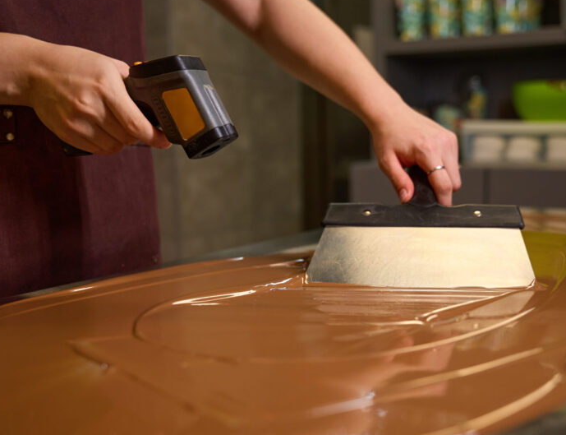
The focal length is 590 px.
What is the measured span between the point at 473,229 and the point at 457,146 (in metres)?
0.18

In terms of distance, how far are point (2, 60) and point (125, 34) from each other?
34cm

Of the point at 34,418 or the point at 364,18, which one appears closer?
the point at 34,418

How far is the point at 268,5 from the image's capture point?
3.09ft

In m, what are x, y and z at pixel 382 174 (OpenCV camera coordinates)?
(0.36, -0.16, 2.14)

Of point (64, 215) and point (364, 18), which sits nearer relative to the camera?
point (64, 215)

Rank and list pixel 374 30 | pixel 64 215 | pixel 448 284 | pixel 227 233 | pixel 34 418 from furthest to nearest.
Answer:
pixel 227 233 > pixel 374 30 > pixel 64 215 > pixel 448 284 > pixel 34 418

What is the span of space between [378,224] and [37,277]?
48 cm

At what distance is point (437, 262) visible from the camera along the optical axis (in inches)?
26.8

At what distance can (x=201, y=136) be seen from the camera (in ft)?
1.95

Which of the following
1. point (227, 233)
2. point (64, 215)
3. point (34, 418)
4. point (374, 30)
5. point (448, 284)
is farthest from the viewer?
point (227, 233)

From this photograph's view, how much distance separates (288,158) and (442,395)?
122 inches

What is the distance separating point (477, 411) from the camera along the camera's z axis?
36 cm

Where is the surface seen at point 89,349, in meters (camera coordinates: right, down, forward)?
(-0.16, 0.11, 0.48)

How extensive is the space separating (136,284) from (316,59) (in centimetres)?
45

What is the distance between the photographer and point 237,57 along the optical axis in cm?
303

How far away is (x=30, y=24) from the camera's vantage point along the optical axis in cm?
81

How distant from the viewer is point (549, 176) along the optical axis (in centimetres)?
194

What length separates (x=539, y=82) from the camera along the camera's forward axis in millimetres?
2096

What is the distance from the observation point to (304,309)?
0.58 meters

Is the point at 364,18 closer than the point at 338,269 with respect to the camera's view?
No

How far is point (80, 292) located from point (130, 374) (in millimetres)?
277

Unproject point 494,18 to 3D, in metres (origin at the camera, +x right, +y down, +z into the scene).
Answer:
(0.78, -0.74, 2.18)
